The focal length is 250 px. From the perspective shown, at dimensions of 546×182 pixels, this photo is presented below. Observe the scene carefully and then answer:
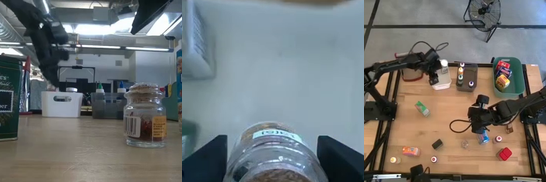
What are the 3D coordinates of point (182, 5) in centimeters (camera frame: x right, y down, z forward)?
(-5.0, -4.8, 13.7)

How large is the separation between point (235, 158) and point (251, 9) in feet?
0.403

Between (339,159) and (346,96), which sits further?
(346,96)

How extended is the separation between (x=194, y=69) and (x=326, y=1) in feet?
0.431

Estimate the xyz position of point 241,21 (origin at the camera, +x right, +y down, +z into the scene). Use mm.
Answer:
(-25, -54, 197)

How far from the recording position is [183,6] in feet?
0.456

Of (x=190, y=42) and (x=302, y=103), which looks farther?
(x=302, y=103)

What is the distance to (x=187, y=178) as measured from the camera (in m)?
0.064

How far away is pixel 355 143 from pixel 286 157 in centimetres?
15.3

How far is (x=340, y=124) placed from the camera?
8.48 inches

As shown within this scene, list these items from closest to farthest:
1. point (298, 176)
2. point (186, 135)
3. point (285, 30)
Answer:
point (298, 176) < point (186, 135) < point (285, 30)

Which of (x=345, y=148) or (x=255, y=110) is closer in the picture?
(x=345, y=148)

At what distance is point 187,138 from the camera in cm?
18.2

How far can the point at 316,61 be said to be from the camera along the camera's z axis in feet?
0.724

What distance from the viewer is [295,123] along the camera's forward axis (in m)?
0.214

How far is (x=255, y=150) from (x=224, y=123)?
5.27 inches

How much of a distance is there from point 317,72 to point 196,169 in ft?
0.543

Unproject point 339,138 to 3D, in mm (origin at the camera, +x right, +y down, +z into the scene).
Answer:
(55, 40, 214)

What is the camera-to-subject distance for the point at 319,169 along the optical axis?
0.083m

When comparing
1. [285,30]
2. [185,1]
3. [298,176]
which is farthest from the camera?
[285,30]

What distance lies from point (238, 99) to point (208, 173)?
145 millimetres

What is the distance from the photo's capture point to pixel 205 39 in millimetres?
185

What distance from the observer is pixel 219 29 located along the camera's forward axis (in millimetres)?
215
